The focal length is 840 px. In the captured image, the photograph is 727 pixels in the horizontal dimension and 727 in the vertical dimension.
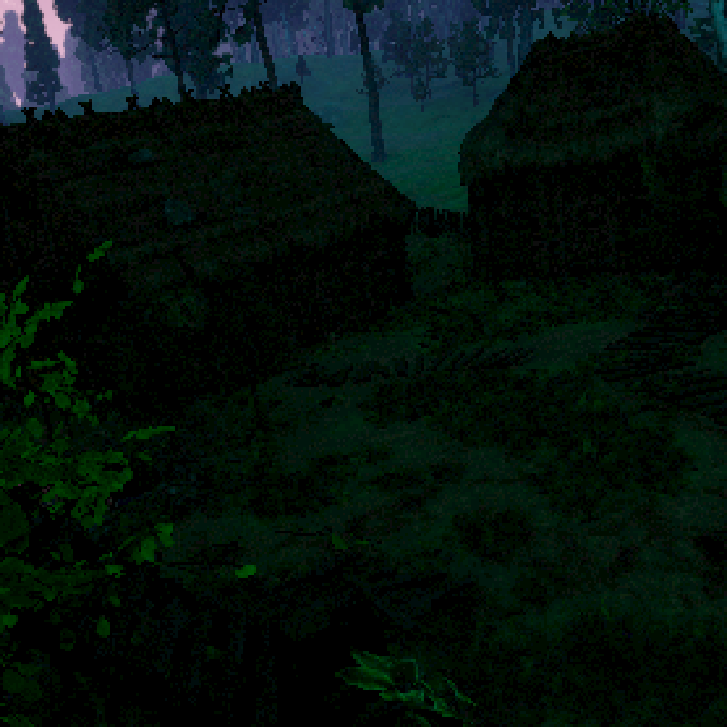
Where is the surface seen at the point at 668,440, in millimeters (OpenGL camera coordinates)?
(4261, -1170, -12860)

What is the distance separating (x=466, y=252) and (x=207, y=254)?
12.2 metres

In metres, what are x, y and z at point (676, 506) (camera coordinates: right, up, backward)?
(3.73, -1.79, -10.90)

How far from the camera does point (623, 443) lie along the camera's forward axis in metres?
13.0

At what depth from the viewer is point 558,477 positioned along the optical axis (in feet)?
39.5

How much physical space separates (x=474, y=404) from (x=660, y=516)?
5959 mm

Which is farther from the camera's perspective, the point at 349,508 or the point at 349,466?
the point at 349,466

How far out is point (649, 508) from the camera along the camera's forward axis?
430 inches

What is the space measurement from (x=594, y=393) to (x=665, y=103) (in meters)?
11.2

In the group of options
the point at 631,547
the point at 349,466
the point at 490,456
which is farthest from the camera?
the point at 349,466

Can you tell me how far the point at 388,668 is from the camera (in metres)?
1.95

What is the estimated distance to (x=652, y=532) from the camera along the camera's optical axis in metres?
10.3

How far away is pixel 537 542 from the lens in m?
10.4

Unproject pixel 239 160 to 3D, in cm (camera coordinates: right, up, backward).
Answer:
(-394, 620, -2621)

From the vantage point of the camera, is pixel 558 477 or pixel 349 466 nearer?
pixel 558 477

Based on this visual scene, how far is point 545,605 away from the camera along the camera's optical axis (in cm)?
899

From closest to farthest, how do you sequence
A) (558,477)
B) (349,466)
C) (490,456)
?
(558,477) < (490,456) < (349,466)

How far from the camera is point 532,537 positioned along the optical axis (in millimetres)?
10546

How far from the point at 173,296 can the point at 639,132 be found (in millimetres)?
12731

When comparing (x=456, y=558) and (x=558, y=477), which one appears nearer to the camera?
(x=456, y=558)

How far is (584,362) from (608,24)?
7126 centimetres

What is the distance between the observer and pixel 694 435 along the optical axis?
1303 cm

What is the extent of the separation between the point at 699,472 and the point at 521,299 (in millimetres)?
13029
